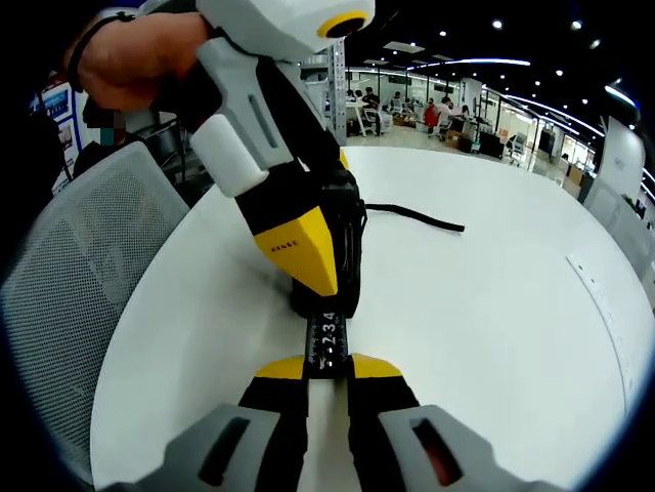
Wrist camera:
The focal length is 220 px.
### depth of pixel <402, 83> relative to pixel <259, 365>, how much more
Tell me briefly.
Something like 4.107 m.

### Camera-to-case at <347, 247> range? Tell me briefly.
I'd estimate 0.129 m.

### What's the camera depth reading for pixel <406, 223>? Tell me briefly.
The camera is 0.234 m from pixel <406, 223>.

### In terms of depth, which comes first from the camera: pixel <218, 157> or pixel <416, 219>? Tell me briefly.
That's pixel <218, 157>.

### whether pixel <171, 289> is farther from the viewer than pixel <362, 85>
Yes or no?
No

